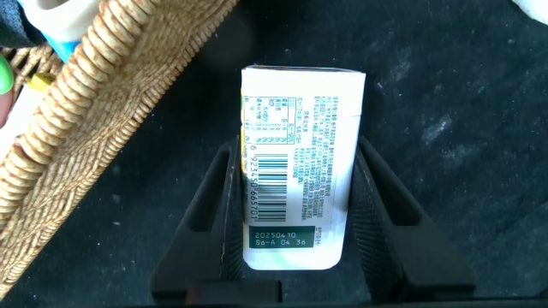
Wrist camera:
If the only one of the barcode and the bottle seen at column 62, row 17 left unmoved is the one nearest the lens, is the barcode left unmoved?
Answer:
no
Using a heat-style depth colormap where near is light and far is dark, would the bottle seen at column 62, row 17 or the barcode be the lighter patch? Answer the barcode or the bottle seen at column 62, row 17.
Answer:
the bottle
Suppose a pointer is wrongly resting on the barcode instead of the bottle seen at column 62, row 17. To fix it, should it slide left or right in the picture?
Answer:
left
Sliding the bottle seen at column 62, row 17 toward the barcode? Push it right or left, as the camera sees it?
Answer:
right
